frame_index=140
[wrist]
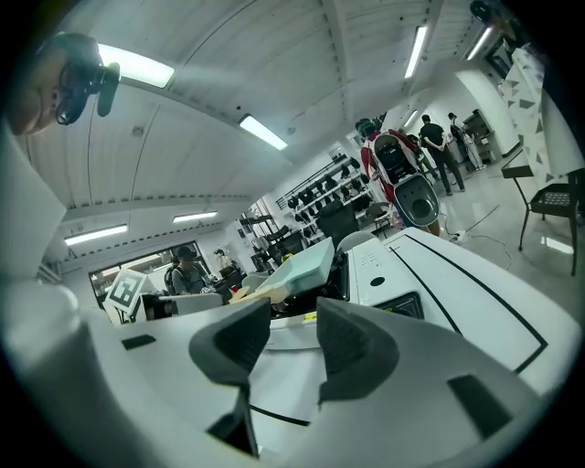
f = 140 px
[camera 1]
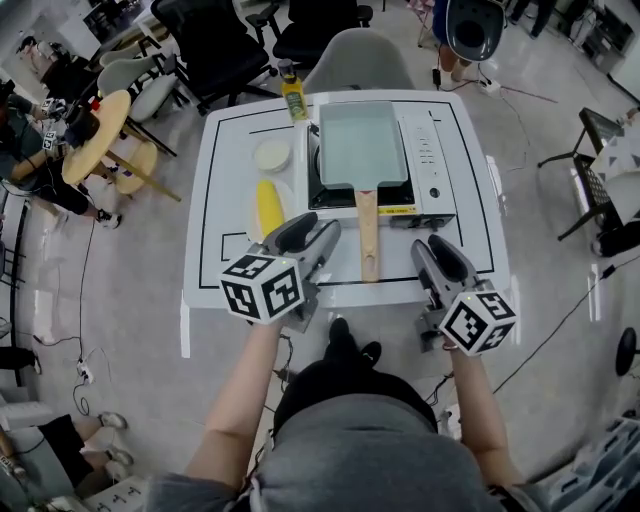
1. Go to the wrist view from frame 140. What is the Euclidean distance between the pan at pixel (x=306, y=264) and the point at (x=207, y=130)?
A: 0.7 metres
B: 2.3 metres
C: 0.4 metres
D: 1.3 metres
B
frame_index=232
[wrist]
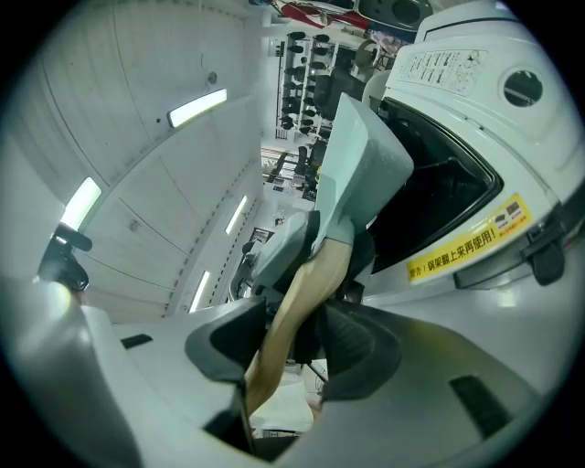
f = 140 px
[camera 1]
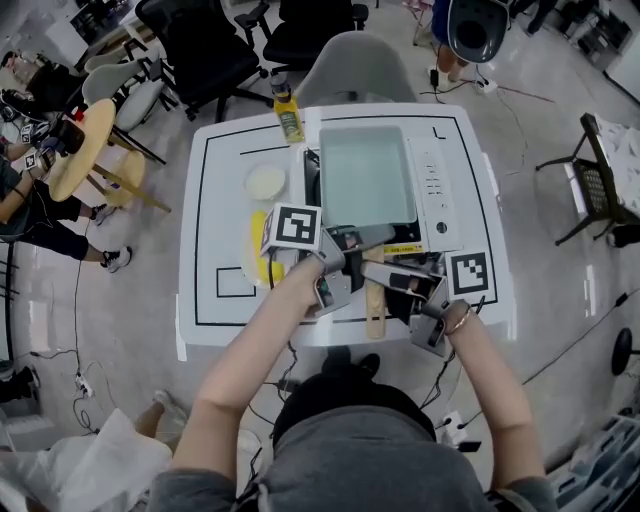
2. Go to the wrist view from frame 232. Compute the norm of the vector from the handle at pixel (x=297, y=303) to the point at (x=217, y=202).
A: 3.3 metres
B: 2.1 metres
A
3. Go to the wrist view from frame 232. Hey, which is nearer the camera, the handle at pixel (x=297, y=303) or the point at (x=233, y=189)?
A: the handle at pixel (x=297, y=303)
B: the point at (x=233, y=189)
A
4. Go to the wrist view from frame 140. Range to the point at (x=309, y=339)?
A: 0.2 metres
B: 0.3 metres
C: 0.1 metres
A
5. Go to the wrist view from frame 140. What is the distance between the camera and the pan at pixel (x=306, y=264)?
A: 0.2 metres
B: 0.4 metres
B
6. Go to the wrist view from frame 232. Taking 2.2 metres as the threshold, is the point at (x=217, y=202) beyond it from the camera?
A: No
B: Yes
B
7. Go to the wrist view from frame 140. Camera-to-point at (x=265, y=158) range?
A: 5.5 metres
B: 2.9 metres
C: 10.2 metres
B
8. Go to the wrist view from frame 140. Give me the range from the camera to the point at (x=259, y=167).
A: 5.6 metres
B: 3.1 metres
B
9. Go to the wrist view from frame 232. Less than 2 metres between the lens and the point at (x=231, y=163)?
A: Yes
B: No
B
